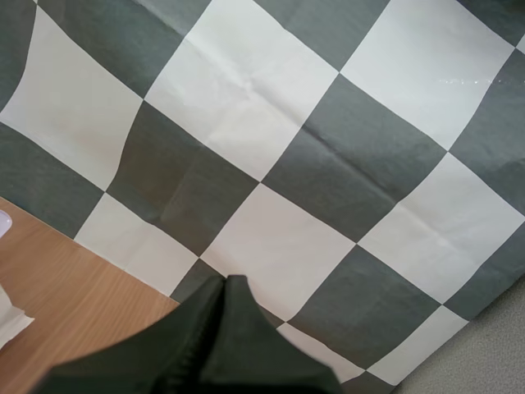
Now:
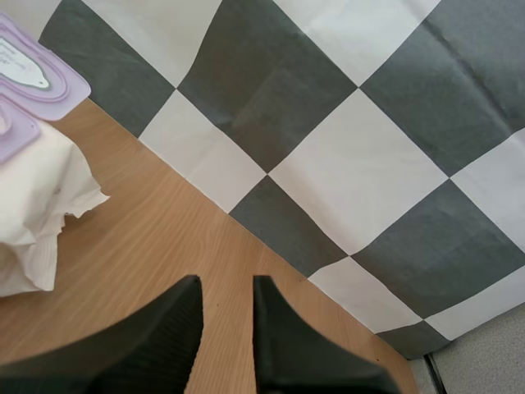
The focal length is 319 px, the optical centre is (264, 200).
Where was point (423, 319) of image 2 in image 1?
[365, 370]
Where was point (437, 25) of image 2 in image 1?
[314, 128]
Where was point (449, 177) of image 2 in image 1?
[356, 243]
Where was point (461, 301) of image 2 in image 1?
[393, 349]
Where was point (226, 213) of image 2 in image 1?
[167, 296]
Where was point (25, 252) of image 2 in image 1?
out of view
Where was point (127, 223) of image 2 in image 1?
[58, 334]
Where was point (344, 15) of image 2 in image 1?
[236, 128]
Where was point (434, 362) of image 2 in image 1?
out of view
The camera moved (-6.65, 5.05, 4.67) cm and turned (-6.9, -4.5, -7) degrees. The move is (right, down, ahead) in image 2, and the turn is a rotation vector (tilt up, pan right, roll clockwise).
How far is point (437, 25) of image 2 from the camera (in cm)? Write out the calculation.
Match in image 1: (314, 128)
Lens distortion: small
Corrected for the turn = (314, 128) rotated by (6.9, 4.5, 7) degrees = (354, 93)
Shift in x = 354 − 437 = -83 px
Pixels from centre = 354 − 264 = 90 px
Depth = (focal length × move right − pixels from centre × move ahead) ÷ shift = (319 × (-6.65) − 90 × 4.67) ÷ (-83) = (-2121.35 − 420.3) ÷ (-83) = -2541.65 ÷ (-83) = 30.6 cm
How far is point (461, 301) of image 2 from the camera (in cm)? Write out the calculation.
Match in image 1: (393, 349)
Lens distortion: small
Corrected for the turn = (393, 349) rotated by (6.9, 4.5, 7) degrees = (399, 324)
Shift in x = 399 − 461 = -62 px
Pixels from centre = 399 − 264 = 135 px
Depth = (focal length × move right − pixels from centre × move ahead) ÷ shift = (319 × (-6.65) − 135 × 4.67) ÷ (-62) = (-2121.35 − 630.45) ÷ (-62) = -2751.8 ÷ (-62) = 44.4 cm
